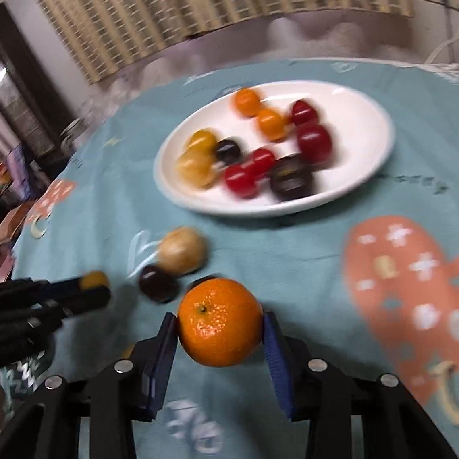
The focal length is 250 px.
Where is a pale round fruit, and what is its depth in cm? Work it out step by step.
Pixel: (183, 246)
Opposite edges: (158, 251), (206, 251)
Span in the image = 206 - 158 = 48 px
Physical span ≈ 3.9 cm
Depth = focal length * physical span / span in the image = 250 * 3.9 / 48 = 20.3 cm
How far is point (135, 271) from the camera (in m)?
0.229
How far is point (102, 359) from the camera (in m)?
0.188
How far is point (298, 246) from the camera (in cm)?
18.0
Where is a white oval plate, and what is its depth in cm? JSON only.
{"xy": [362, 128], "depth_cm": 20.6}
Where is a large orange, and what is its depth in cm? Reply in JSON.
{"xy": [219, 316], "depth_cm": 11.1}
